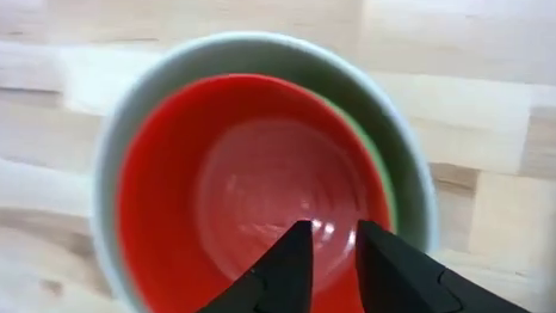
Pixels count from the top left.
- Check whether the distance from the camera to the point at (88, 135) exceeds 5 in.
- yes
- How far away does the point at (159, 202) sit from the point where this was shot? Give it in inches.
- Close to 7.3 in.
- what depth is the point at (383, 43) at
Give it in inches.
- Its depth is about 7.9 in.
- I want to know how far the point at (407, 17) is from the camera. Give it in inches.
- 7.7 in from the camera.
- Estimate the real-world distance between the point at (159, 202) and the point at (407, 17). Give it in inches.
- It's about 6.0 in.
